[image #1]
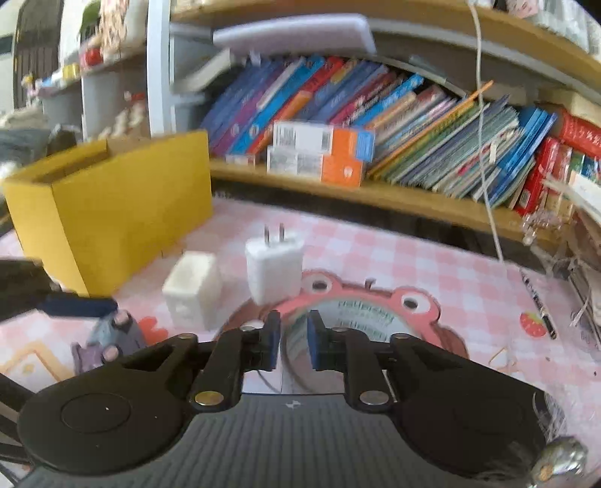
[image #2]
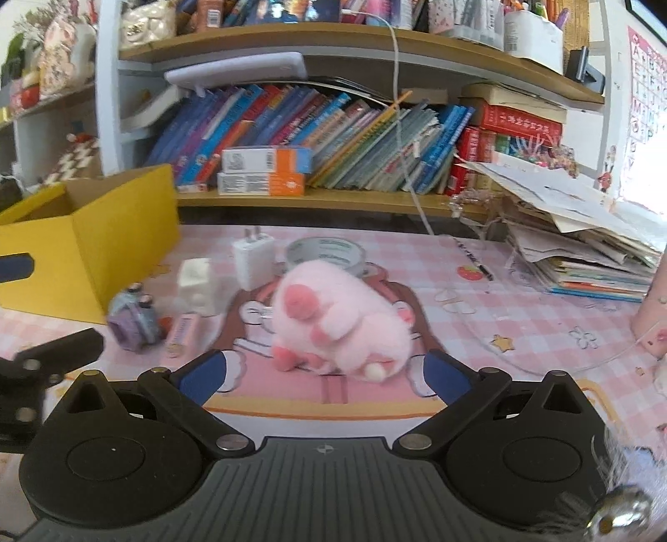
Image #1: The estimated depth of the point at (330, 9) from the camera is 31.2 centimetres.
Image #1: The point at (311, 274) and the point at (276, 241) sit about 6.8 centimetres from each other.
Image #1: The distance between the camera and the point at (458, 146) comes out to 34.5 centimetres.
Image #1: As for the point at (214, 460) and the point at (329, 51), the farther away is the point at (329, 51).
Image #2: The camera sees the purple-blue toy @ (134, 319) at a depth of 22.6 centimetres.
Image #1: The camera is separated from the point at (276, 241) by 22.7 centimetres.
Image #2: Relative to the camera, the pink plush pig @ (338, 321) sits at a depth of 20.0 centimetres.
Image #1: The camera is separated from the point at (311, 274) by 27.7 centimetres.
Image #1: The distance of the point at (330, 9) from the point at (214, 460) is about 49.8 centimetres.
